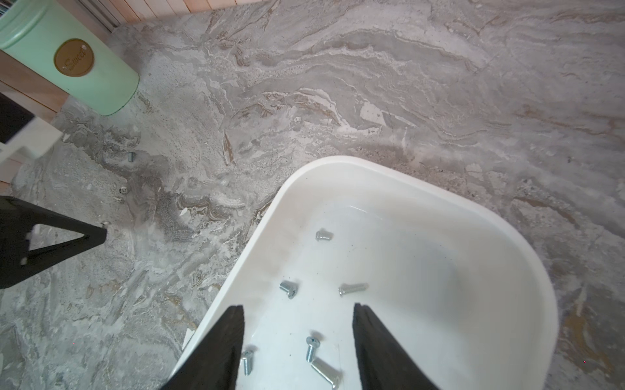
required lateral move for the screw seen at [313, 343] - right
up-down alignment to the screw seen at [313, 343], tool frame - 10 cm down
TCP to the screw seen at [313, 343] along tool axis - 5 cm
